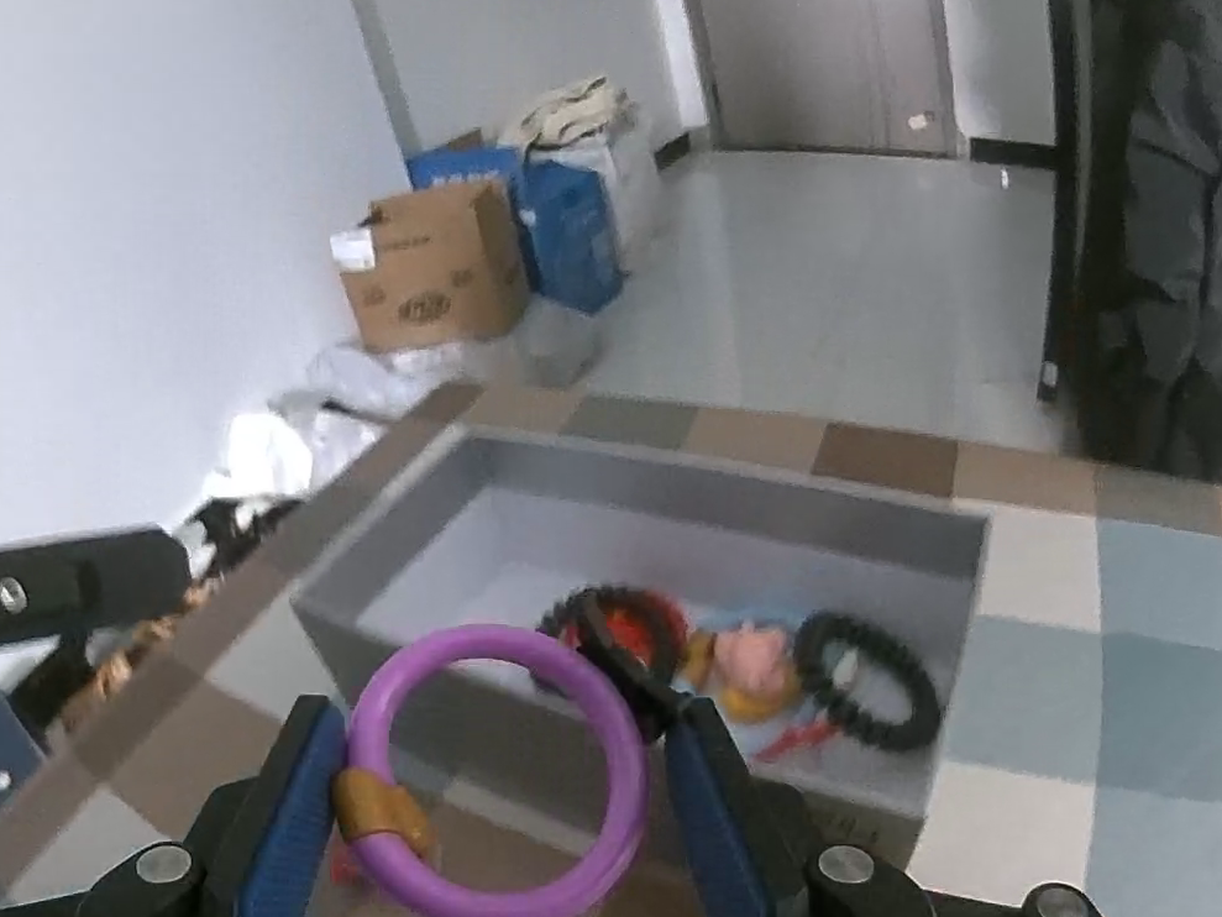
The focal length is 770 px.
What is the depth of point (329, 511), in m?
0.369
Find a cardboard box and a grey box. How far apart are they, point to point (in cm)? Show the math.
Cardboard box: pixel (429, 268), depth ~ 113.4 cm
Grey box: pixel (491, 524), depth ~ 29.1 cm
Difference across the image ~ 40.5 cm
Depth difference = 113.4 - 29.1 = 84.3 cm
Distance = sqrt(difference across the image**2 + depth difference**2) = sqrt(40.5**2 + 84.3**2) = 93.5 cm
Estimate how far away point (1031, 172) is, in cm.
171.5
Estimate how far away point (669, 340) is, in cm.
131.9
